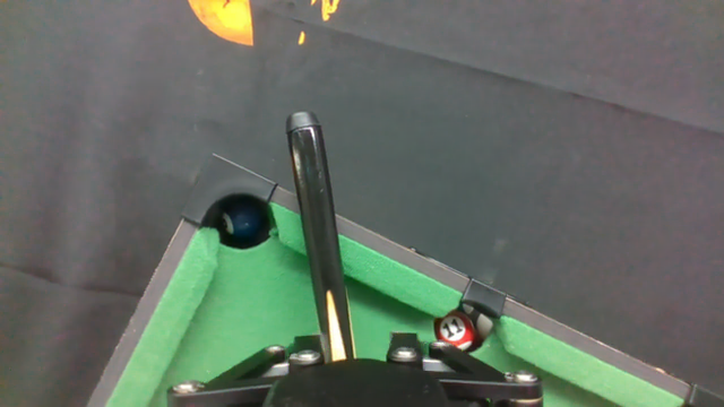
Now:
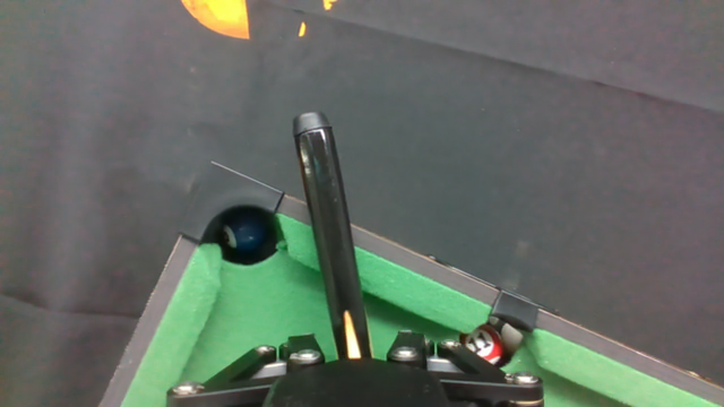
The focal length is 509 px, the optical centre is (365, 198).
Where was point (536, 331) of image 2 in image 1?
[503, 318]
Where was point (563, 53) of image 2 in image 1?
[543, 66]
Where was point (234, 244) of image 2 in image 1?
[232, 230]
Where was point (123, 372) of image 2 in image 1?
[127, 340]
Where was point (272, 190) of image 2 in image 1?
[265, 181]
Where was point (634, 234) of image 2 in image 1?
[605, 237]
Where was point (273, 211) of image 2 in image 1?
[266, 201]
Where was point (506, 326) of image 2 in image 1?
[480, 315]
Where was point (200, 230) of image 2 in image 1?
[200, 214]
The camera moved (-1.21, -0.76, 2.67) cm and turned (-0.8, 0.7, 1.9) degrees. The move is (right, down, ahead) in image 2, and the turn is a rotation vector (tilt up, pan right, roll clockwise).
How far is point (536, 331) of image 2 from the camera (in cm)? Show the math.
Match in image 1: (503, 318)
Lens distortion: small
Without the rotation = (503, 318) rotated by (0.8, -0.7, -1.9) degrees = (500, 306)
Parallax in x = 500 - 536 = -36 px
Pixels from centre = 500 - 365 = 135 px
Depth = (focal length * move right - pixels from centre * move ahead) / parallax = (509 * (-1.21) - 135 * 2.67) / (-36) = (-615.89 - 360.45) / (-36) = -976.34 / (-36) = 27.1 cm
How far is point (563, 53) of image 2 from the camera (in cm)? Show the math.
Match in image 1: (543, 66)
Lens distortion: small
Without the rotation = (543, 66) rotated by (0.8, -0.7, -1.9) degrees = (532, 53)
Parallax in x = 532 - 563 = -31 px
Pixels from centre = 532 - 365 = 167 px
Depth = (focal length * move right - pixels from centre * move ahead) / parallax = (509 * (-1.21) - 167 * 2.67) / (-31) = (-615.89 - 445.89) / (-31) = -1061.78 / (-31) = 34.3 cm
